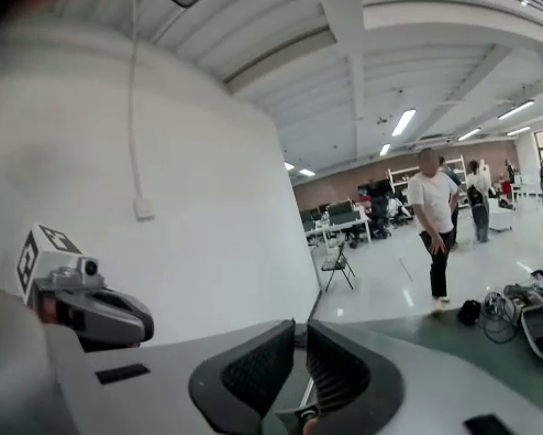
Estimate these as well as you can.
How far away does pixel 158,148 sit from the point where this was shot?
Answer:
86 cm.
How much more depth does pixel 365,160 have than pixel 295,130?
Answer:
130 cm.
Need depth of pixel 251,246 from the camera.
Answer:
134 cm.
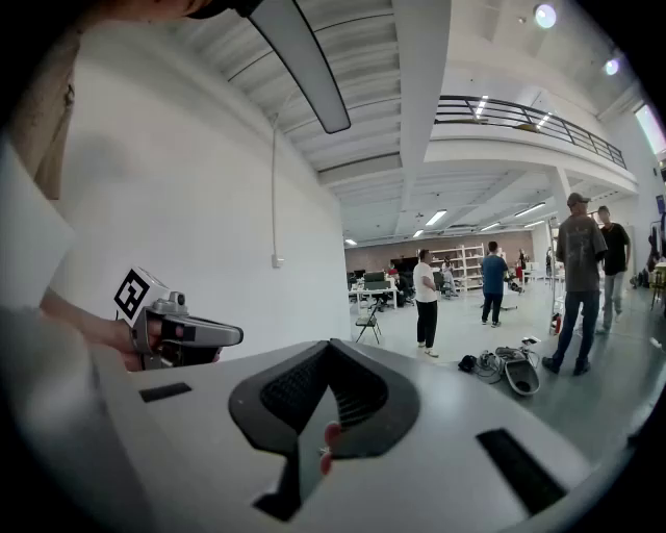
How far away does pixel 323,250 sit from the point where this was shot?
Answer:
197 cm.
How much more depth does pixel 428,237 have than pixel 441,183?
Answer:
275 cm.
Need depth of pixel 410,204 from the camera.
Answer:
344 cm.
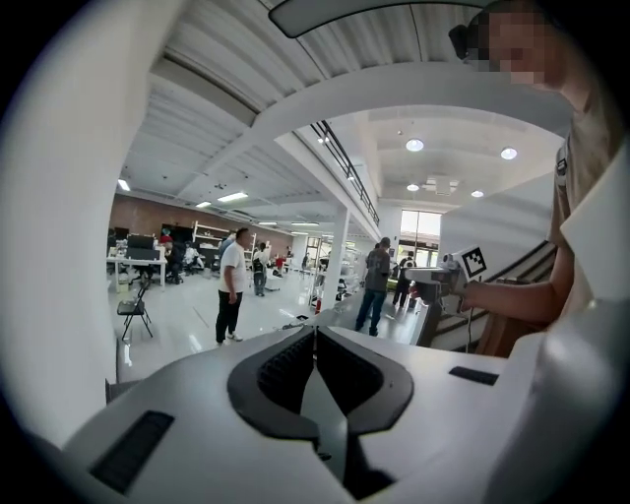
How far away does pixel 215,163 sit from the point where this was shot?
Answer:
197 cm.
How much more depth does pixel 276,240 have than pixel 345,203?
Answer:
354 cm.
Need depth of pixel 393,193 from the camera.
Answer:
689 cm.
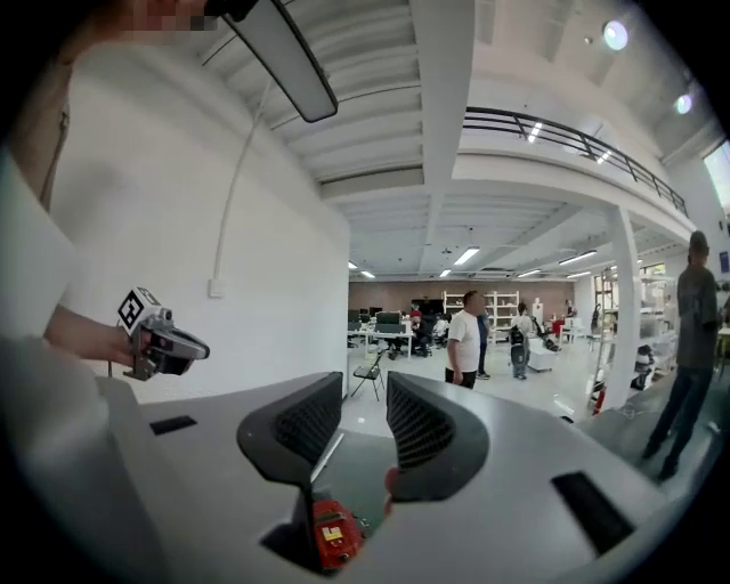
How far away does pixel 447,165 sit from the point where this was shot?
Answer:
114 cm.
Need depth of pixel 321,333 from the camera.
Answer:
185 cm.
